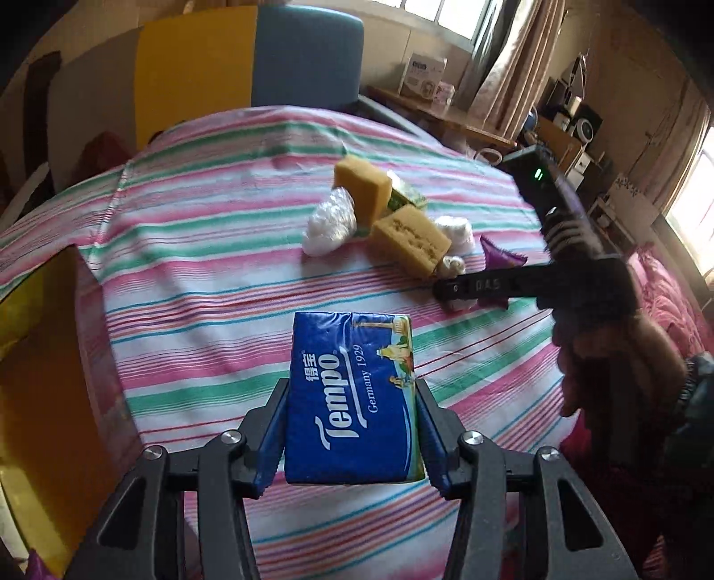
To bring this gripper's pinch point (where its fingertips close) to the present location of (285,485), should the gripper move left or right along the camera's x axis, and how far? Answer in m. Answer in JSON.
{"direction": "left", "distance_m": 0.039}

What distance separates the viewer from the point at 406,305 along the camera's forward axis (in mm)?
240

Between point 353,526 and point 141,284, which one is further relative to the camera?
point 141,284

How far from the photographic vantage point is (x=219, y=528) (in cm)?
4.1

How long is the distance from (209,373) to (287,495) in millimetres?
94

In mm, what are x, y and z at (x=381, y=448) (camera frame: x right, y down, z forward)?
(11, 49, 89)

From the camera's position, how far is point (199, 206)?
26.2 cm

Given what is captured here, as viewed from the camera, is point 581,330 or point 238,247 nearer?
point 581,330

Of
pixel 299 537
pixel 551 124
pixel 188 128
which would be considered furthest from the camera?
pixel 551 124

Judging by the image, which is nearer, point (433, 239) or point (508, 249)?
point (433, 239)

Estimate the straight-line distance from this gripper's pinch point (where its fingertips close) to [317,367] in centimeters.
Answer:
3.5

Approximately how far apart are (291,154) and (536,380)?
0.418 meters

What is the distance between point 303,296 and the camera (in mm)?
222

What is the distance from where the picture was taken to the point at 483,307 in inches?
10.19

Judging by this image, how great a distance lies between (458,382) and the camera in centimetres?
20.3

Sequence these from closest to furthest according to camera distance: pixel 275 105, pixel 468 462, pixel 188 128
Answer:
pixel 468 462, pixel 188 128, pixel 275 105

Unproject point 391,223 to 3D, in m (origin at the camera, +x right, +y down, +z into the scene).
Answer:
(0.039, -0.086, 0.258)

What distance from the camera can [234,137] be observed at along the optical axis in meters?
0.324

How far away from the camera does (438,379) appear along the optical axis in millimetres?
202

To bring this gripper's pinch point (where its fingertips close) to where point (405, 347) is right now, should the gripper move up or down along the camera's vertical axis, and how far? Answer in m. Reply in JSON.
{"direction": "up", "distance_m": 0.020}

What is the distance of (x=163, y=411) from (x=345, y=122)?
481 mm

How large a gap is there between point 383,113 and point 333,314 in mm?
862

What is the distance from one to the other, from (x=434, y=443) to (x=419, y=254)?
200 millimetres

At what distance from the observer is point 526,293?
0.167 metres

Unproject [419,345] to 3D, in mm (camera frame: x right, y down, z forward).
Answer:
(56, 28, 218)

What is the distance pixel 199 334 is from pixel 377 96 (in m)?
1.218

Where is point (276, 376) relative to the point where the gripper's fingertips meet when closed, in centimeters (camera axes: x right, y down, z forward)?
(-5.0, 0.9, 4.6)
